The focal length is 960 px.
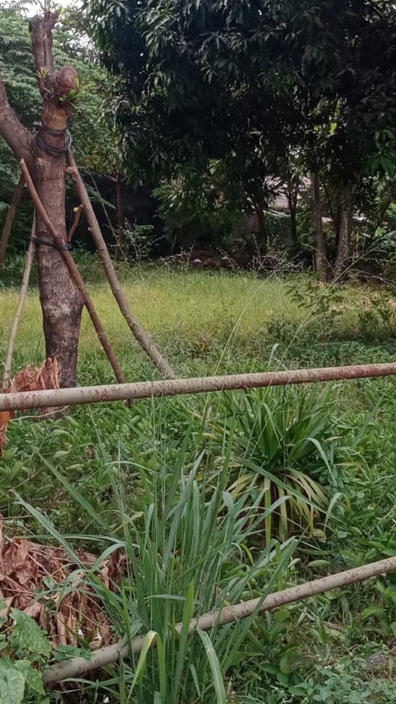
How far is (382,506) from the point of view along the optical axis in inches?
143

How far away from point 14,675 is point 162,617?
0.43 meters

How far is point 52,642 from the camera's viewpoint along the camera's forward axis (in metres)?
2.12

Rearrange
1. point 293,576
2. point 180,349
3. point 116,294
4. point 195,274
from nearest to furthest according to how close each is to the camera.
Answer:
point 293,576
point 116,294
point 180,349
point 195,274

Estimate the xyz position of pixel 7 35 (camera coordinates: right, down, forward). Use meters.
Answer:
(-3.33, -5.51, 16.39)

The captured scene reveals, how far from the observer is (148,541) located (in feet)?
7.31

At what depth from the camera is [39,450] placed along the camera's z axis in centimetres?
343

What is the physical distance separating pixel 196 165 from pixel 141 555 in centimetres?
645

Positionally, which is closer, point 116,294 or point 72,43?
point 116,294

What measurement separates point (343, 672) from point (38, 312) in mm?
7694

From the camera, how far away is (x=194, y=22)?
24.7 ft

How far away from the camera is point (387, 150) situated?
720 centimetres

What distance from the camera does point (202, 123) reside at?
8.31m

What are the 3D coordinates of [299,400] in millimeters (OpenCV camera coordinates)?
(378, 178, 3646)

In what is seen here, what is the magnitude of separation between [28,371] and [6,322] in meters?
5.71

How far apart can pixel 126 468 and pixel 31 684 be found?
1448 millimetres

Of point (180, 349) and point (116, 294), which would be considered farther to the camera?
point (180, 349)

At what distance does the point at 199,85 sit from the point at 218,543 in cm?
615

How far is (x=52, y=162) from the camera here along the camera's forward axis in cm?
513

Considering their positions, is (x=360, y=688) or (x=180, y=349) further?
(x=180, y=349)

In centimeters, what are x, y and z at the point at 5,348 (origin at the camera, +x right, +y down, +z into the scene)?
(-143, -3, 720)

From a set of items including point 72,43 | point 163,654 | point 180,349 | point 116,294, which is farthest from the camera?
point 72,43

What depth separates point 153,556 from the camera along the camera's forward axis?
7.17 feet
